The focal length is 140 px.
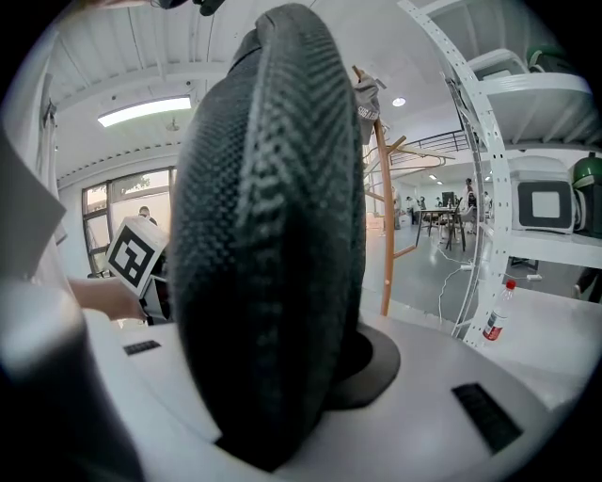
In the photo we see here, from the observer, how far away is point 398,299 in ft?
3.59

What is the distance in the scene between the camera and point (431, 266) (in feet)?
4.92

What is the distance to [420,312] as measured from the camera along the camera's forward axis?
866mm

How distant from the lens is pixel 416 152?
36.9cm

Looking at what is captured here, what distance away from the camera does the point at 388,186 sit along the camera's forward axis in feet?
1.46

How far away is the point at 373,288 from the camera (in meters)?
1.37

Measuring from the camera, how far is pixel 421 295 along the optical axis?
1.05 m

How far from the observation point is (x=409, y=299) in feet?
3.44

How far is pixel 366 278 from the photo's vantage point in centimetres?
163.8
